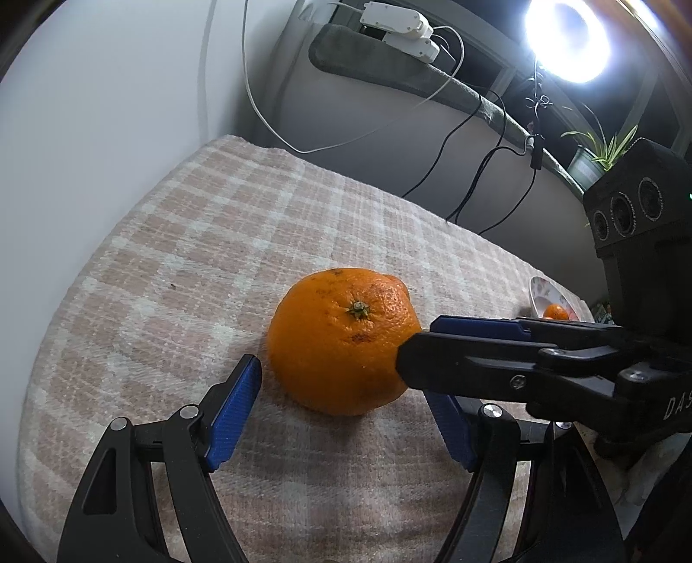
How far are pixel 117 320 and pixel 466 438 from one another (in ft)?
0.557

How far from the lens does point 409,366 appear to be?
3.29 inches

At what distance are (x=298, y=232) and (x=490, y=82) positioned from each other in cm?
52.0

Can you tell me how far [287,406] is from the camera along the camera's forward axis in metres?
0.123

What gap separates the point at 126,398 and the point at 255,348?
7.8cm

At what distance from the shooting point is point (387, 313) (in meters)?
0.109

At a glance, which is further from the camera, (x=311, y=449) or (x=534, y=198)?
(x=534, y=198)

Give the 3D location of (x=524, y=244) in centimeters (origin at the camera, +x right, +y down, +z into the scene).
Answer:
(44.5, -10.4, 52.8)

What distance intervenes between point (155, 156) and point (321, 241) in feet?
0.552

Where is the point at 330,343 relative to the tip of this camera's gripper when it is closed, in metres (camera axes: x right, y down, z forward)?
(-0.004, -0.014, -0.030)

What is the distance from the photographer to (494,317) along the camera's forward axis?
0.249 meters

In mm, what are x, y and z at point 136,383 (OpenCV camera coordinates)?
(-100, 47, 96)

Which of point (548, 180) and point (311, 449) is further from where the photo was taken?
point (548, 180)

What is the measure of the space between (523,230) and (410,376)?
600 millimetres

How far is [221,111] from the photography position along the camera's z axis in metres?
0.249

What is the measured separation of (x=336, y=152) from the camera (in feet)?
1.397

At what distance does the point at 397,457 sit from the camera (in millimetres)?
124

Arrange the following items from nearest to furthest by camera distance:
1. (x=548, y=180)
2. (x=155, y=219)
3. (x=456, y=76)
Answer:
(x=155, y=219) → (x=456, y=76) → (x=548, y=180)

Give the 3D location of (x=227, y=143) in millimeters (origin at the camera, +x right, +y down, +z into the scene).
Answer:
(-134, -170, 260)

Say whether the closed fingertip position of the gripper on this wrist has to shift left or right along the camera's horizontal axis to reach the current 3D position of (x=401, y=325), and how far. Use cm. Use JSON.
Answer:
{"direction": "right", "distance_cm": 2.5}

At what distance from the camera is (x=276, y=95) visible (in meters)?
0.356

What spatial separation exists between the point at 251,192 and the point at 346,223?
94mm

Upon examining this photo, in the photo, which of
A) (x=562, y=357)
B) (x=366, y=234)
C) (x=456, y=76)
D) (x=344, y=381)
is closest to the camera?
(x=562, y=357)

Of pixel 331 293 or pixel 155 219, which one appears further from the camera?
pixel 155 219

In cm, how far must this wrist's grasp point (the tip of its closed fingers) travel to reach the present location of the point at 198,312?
8.4

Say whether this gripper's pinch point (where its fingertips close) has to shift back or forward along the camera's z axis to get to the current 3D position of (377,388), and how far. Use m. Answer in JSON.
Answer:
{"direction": "back", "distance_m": 0.029}

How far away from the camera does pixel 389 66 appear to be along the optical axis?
307 millimetres
